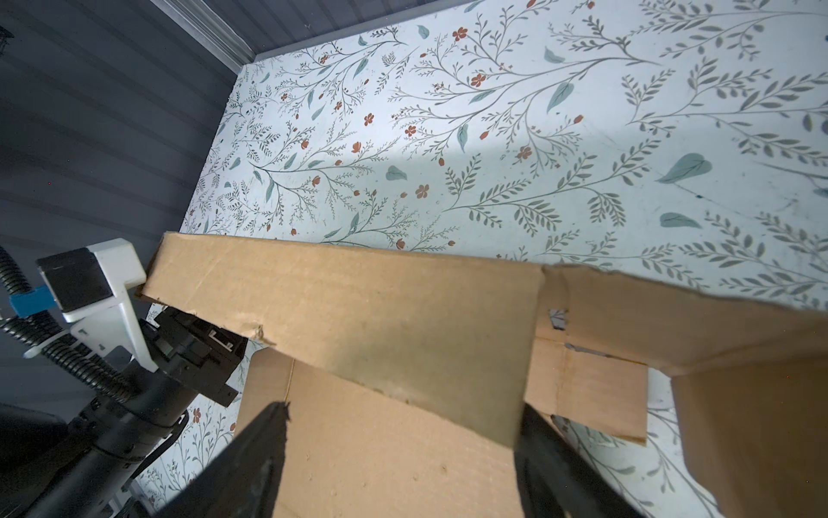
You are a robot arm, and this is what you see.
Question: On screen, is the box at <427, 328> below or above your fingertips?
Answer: Above.

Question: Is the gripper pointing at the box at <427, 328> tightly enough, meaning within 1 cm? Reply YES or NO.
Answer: NO.

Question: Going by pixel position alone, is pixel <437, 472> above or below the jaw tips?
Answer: Below.

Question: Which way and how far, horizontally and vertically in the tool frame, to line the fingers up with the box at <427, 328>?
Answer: Right by 1.0 cm and up by 2.5 cm.

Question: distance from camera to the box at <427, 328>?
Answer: 9.4 cm.

